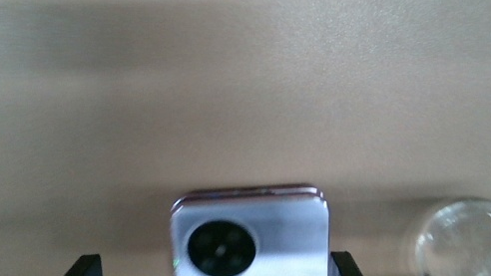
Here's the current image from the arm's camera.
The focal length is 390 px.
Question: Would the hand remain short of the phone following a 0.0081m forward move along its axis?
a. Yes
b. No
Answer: a

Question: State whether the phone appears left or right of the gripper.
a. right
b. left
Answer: a

